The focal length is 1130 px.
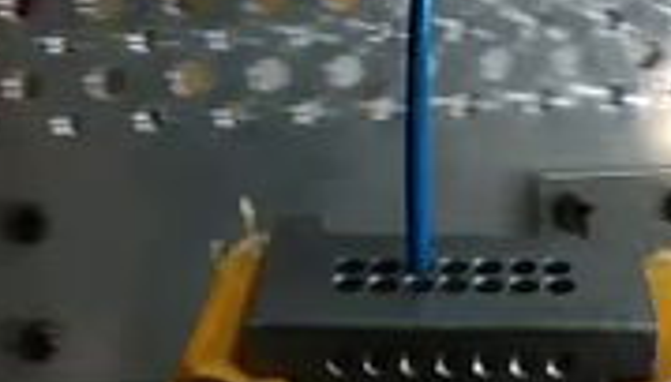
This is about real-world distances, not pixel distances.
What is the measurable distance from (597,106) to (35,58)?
0.145m

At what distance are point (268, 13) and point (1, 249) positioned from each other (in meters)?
0.090

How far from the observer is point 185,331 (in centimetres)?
29.9

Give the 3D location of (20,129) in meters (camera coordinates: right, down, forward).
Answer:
(-0.079, -0.016, 0.293)

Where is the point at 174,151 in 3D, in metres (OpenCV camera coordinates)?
(-0.041, -0.010, 0.294)

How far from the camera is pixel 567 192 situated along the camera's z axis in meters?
0.292

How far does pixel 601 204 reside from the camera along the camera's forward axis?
291 mm

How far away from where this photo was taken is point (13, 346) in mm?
300

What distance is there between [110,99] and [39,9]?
28 millimetres

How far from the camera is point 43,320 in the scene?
0.981 ft

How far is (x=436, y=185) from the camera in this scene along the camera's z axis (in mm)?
294

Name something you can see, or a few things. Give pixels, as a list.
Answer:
- dark connector (447, 323)

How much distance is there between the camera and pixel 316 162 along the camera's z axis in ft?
0.965

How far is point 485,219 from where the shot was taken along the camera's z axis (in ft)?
0.973
